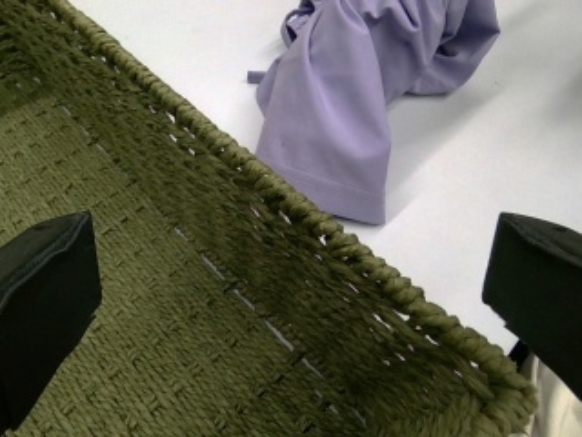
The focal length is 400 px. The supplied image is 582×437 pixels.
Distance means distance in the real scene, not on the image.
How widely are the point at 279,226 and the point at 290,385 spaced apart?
103 millimetres

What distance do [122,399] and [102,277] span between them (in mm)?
69

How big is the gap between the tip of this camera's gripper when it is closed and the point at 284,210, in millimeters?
14

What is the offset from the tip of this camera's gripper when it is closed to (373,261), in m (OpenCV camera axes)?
(0.021, 0.010, 0.000)

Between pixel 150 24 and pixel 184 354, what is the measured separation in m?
0.31

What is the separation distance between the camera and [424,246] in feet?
0.84

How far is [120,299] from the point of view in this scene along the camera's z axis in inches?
8.42

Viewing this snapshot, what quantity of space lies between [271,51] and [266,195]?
26.9 centimetres

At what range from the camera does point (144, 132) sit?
0.599 feet

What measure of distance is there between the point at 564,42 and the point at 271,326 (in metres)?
0.40

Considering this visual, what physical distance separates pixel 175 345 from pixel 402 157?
8.05 inches

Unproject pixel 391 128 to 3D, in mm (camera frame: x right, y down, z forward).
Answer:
(78, -70, 314)

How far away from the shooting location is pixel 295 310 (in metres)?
0.18

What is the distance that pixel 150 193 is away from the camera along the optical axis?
24.8 centimetres

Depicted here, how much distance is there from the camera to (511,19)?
41.5 cm

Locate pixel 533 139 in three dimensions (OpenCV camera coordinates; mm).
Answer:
(188, -62, 319)

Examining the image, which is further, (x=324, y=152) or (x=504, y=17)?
(x=504, y=17)

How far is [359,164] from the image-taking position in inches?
9.50

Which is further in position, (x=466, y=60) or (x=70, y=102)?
(x=466, y=60)

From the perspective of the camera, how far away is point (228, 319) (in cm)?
21.4

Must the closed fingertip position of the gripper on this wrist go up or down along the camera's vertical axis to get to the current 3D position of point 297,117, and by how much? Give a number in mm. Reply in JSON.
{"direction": "up", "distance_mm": 65}

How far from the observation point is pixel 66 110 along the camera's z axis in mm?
290

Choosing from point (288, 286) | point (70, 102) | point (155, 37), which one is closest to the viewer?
point (288, 286)

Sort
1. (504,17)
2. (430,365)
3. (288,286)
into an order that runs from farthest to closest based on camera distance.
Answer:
(504,17), (288,286), (430,365)

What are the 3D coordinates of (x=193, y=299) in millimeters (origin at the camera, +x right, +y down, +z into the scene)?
(-55, 45, 218)

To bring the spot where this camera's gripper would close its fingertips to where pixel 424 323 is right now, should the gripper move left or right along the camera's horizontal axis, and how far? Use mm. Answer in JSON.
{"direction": "right", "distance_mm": 34}

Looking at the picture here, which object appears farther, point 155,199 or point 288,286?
point 155,199
